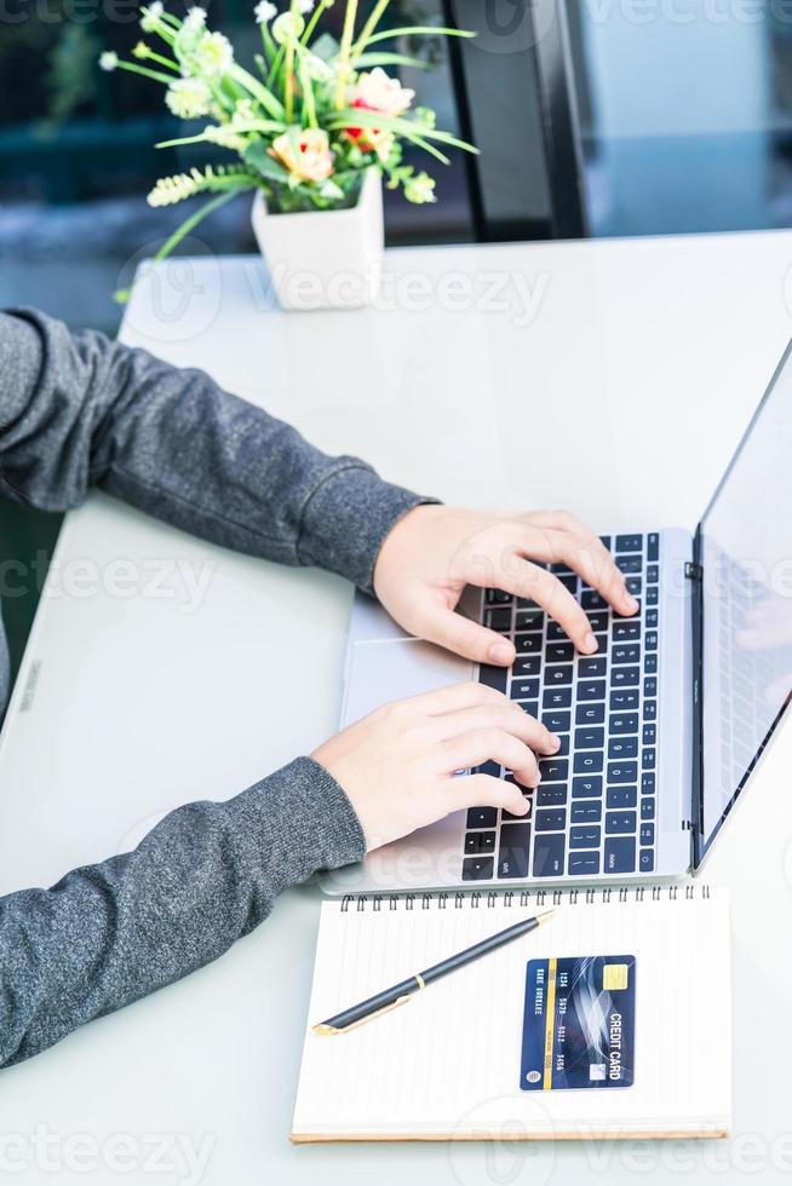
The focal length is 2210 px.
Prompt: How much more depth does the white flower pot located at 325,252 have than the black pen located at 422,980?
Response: 45.1 cm.

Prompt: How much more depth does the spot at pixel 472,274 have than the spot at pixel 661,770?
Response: 43.5 cm.

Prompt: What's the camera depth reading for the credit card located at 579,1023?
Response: 107.3 cm.

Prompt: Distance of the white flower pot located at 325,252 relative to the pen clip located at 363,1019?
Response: 64.4 cm.

